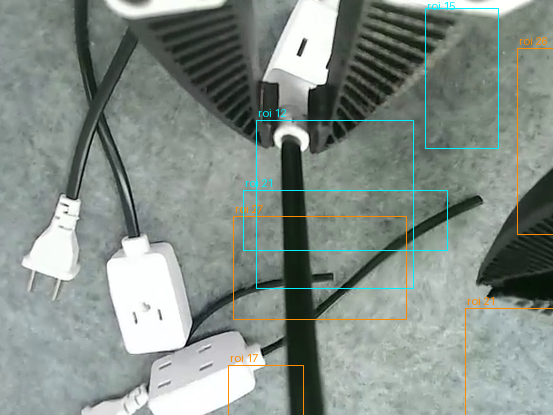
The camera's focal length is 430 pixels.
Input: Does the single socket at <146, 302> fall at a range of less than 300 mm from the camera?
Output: yes
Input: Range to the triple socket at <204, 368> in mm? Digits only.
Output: 204
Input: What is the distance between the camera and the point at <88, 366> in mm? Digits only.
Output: 242
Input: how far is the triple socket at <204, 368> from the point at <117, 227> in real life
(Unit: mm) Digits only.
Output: 82
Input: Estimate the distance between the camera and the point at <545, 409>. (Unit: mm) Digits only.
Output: 248
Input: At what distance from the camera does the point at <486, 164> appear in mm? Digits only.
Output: 205
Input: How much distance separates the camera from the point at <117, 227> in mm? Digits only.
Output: 217
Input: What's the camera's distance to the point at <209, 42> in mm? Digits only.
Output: 87
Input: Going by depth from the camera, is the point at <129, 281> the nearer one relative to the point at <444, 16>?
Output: no
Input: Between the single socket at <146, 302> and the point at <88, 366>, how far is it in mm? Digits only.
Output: 75
